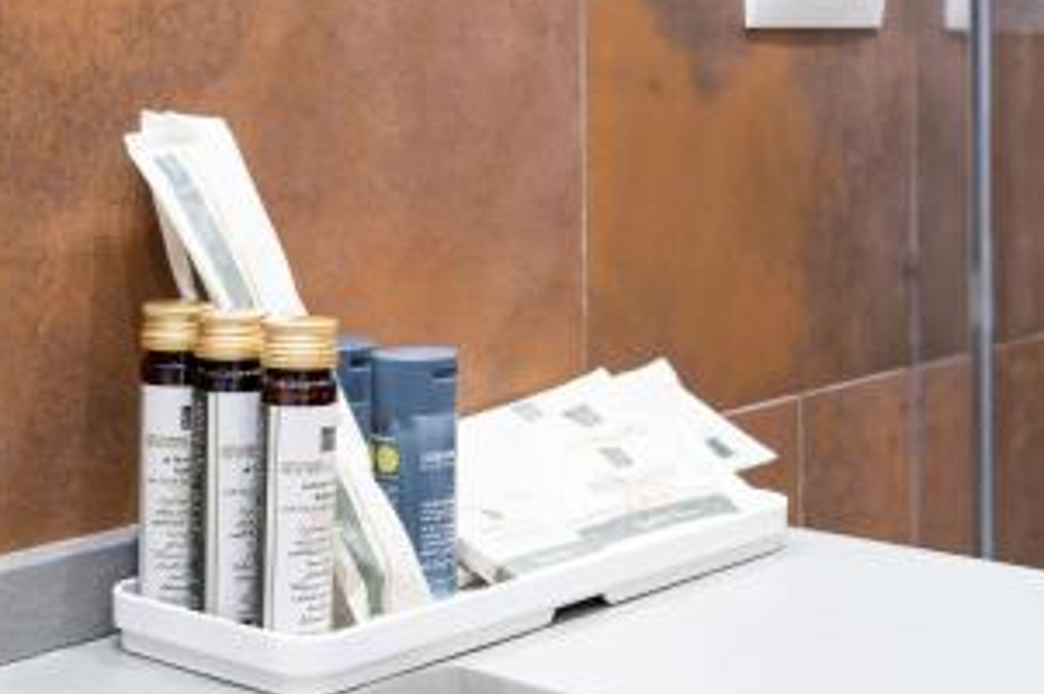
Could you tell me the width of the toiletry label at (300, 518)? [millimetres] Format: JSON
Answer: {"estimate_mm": 23}
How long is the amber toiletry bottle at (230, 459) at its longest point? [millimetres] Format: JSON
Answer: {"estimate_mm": 101}
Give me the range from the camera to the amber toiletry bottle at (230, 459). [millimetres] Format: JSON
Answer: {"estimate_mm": 975}
